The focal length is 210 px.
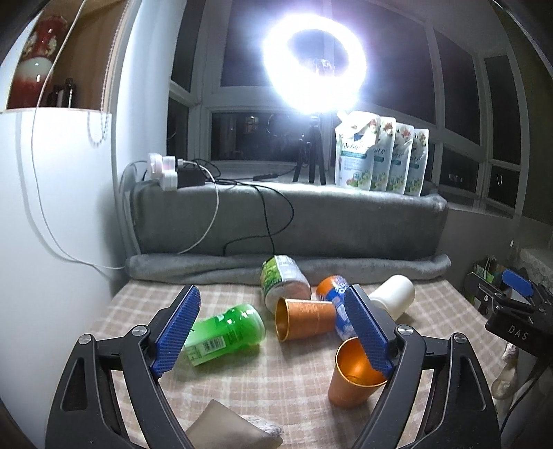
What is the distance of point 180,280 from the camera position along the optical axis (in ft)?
1.402

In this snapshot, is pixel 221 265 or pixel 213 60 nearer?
pixel 221 265

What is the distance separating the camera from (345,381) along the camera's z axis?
166 mm

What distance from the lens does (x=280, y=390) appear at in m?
0.224

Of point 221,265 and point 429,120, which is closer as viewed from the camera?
point 221,265

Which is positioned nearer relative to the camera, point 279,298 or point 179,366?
point 179,366

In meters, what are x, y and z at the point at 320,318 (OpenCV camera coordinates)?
(0.073, 0.135, 0.301)

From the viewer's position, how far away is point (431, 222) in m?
0.471

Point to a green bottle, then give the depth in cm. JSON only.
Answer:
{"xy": [224, 333], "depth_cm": 25.7}

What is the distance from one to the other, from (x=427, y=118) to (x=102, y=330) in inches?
75.10

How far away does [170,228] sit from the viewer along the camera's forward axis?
1.486 ft

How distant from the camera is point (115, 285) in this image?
1.385 feet

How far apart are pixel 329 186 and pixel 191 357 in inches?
17.58

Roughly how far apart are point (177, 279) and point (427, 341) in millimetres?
460

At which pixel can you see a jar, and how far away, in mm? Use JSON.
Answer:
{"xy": [281, 282], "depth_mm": 338}

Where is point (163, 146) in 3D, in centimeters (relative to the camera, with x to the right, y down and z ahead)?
(-39.2, -30.0, 65.4)

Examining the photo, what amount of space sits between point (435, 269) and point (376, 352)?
546mm

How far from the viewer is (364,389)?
0.157 metres

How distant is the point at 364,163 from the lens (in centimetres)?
52.7
